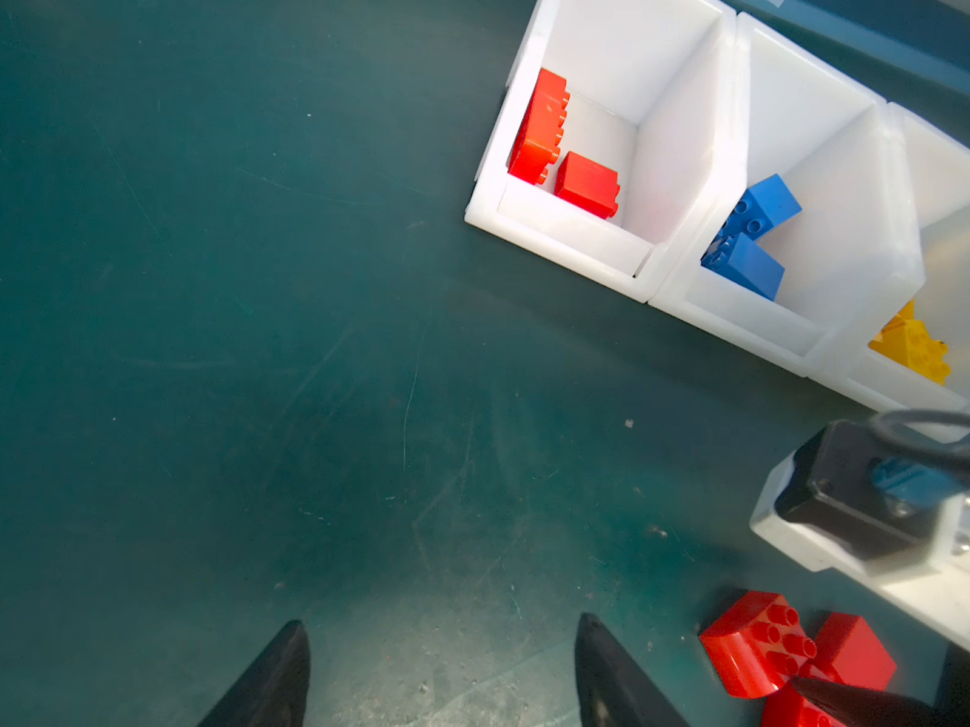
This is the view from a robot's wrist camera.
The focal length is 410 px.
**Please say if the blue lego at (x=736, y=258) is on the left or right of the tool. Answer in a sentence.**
In the photo, the blue lego at (x=736, y=258) is found to the right of the gripper.

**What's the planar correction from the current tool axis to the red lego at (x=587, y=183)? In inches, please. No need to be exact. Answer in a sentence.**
It's 4 in right and 3 in up in the gripper's frame.

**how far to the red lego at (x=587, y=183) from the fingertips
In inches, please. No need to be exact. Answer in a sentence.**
The red lego at (x=587, y=183) lies roughly 10 in from the fingertips.

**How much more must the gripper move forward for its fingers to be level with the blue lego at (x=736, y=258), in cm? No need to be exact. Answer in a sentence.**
Measured along the approach axis, the fingertips are short of the blue lego at (x=736, y=258) by 20 cm.

